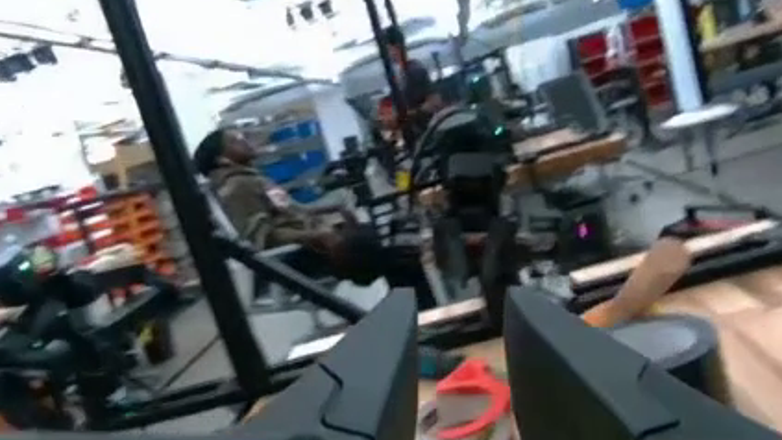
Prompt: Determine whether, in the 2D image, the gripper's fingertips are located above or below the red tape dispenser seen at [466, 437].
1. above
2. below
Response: 1

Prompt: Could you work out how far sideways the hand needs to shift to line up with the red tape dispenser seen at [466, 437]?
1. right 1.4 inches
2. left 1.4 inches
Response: 1

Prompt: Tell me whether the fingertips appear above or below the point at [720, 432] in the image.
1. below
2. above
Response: 2

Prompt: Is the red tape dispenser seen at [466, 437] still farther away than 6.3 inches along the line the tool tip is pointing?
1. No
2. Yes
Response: 2

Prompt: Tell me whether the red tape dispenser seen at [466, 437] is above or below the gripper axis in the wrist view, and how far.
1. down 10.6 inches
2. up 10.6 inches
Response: 1

